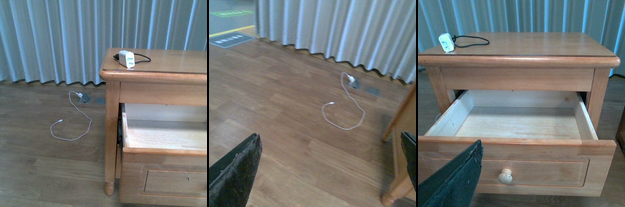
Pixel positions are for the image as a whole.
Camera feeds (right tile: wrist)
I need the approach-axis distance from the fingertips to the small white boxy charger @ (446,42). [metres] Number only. 0.345
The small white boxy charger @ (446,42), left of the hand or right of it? left
